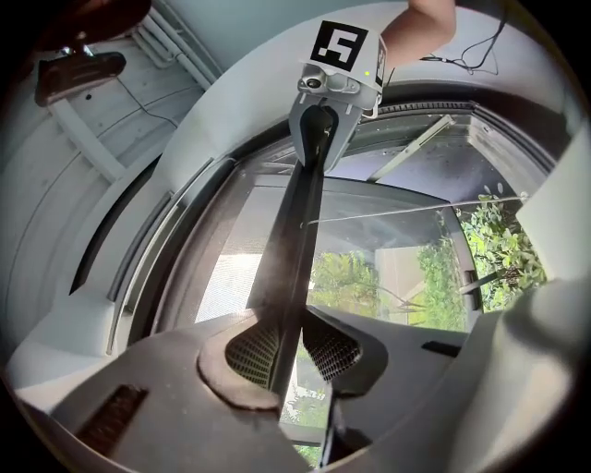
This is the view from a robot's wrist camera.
As the crow flies, the spot at pixel [176, 224] to the bar located at [300, 241] is 348 millimetres.
When the spot at pixel [306, 187] and the bar located at [300, 241] are compared by camera distance, the farther is the spot at pixel [306, 187].
From the spot at pixel [207, 251] to the spot at pixel [244, 124] it is 415 millimetres.
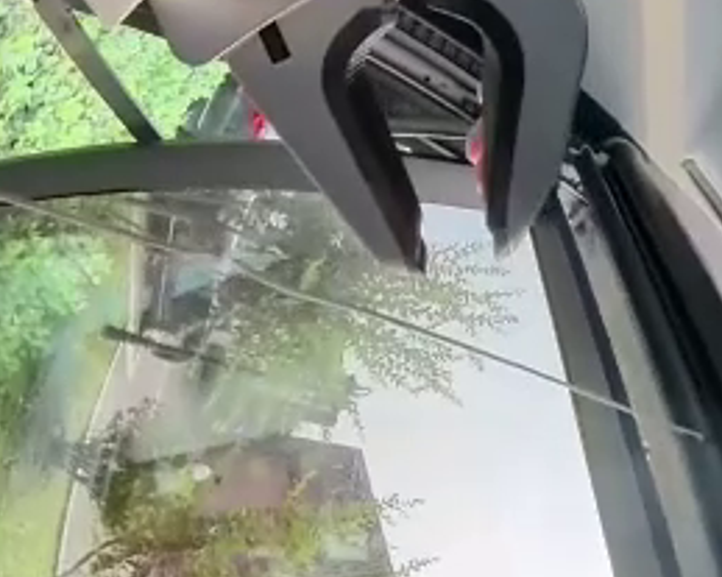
As the crow flies, the spot at pixel [394, 260] to the spot at pixel [570, 469] is 195 millimetres.
When the spot at pixel [394, 260] and the spot at pixel [338, 491] are compared by camera distance, the farther is the spot at pixel [338, 491].
From the spot at pixel [609, 330] to the spot at pixel [349, 260] it is 226 millimetres.
